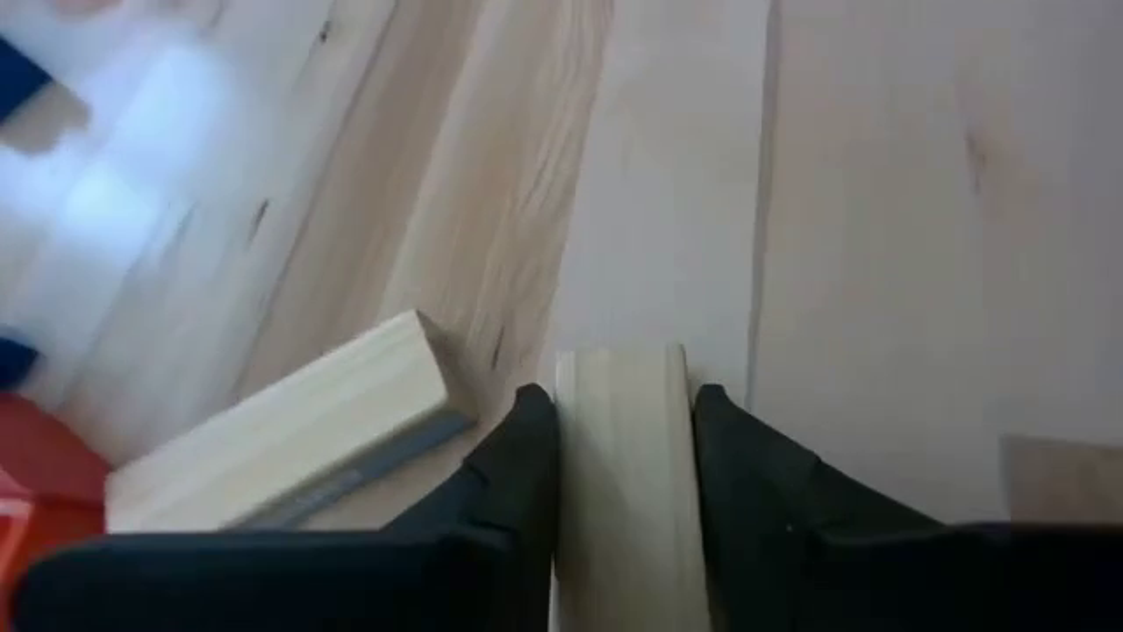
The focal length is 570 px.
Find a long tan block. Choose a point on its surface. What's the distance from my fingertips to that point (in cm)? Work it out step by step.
Where the fingertips would meet: pixel (619, 420), depth ≈ 11.0 cm
Long tan block: pixel (369, 406), depth ≈ 10.3 cm
Forward = object depth - fingertip depth = 10.3 - 11.0 = -0.7 cm
Right of the fingertips ≈ -4.6 cm
Down from the fingertips ≈ -0.4 cm
Total distance = √(forward² + right² + down²) = √((-0.7)² + (-4.6)² + (-0.4)²) = 4.7 cm
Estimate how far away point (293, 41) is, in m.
0.173
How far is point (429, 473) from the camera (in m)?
0.111
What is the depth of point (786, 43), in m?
0.129
